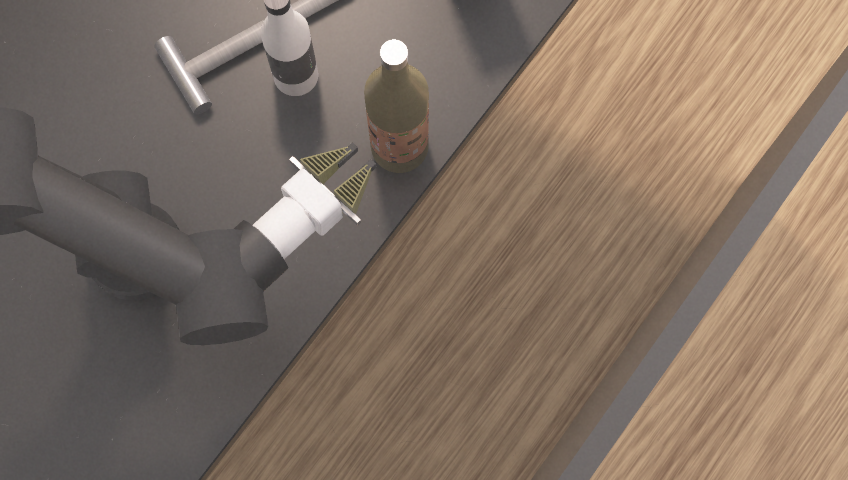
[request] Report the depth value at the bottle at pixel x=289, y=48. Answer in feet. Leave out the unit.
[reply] 5.1
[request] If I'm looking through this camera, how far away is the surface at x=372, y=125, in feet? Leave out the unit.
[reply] 5.1
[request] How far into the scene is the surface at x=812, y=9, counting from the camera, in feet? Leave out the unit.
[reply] 8.3
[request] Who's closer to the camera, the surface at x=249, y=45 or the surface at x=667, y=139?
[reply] surface at x=249, y=45
